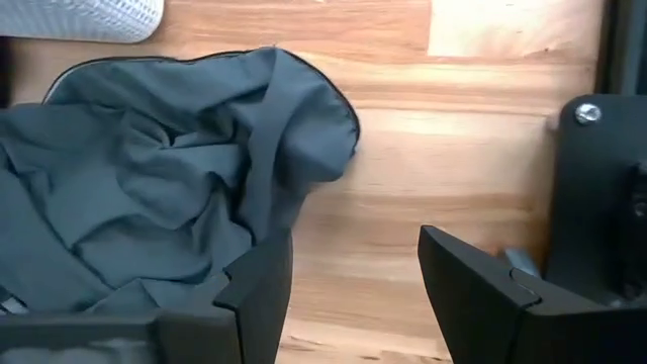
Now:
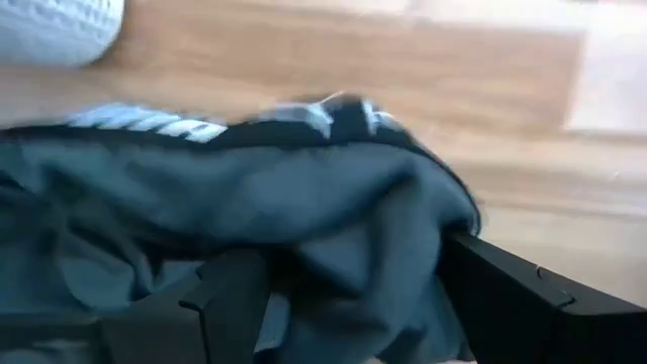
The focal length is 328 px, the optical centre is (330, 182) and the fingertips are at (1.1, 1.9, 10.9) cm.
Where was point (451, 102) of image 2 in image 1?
[351, 45]
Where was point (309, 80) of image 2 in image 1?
[268, 39]
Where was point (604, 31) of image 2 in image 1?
out of view
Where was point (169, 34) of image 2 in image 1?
[189, 21]
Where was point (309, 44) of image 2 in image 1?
[267, 18]
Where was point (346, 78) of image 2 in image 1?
[289, 36]
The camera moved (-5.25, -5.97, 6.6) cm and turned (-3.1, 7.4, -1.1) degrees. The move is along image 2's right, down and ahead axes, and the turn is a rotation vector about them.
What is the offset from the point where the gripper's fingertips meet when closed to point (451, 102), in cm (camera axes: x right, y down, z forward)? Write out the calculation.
Match in image 1: (351, 45)
Lens distortion: small
With the camera's turn undone = (351, 45) rotated by (3.1, -7.4, 1.1) degrees = (311, 24)
Shift in x = 311 - 451 = -140 px
Pixels from centre = 311 - 330 = -19 px
Depth = (focal length · move right - pixels from centre · move ahead) / shift = (328 · (-5.25) - (-19) · 6.6) / (-140) = (-1722 - (-125.4)) / (-140) = -1596.6 / (-140) = 11.4 cm
Right of the camera = (x - centre x) · depth / focal length = (451 - 330) · 11.4 / 328 = 4.2 cm
Down from the camera = (y - centre y) · depth / focal length = (102 - 182) · 11.4 / 328 = -2.8 cm
Offset = (right, down, depth) - fingertips = (4.2, -2.8, 11.4) - (1.1, 1.9, 10.9) = (3.1, -4.7, 0.5) cm
Between the fingers? no
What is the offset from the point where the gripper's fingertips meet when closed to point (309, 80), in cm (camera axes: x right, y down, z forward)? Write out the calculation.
Match in image 1: (268, 39)
Lens distortion: small
With the camera's turn undone = (268, 39) rotated by (3.1, -7.4, 1.1) degrees = (224, 10)
Shift in x = 224 - 309 = -85 px
Pixels from centre = 224 - 330 = -106 px
Depth = (focal length · move right - pixels from centre · move ahead) / shift = (328 · (-5.25) - (-106) · 6.6) / (-85) = (-1722 - (-699.6)) / (-85) = -1022.4 / (-85) = 12.0 cm
Right of the camera = (x - centre x) · depth / focal length = (309 - 330) · 12.0 / 328 = -0.8 cm
Down from the camera = (y - centre y) · depth / focal length = (80 - 182) · 12.0 / 328 = -3.7 cm
Offset = (right, down, depth) - fingertips = (-0.8, -3.7, 12.0) - (1.1, 1.9, 10.9) = (-1.9, -5.6, 1.1) cm
Between the fingers? no
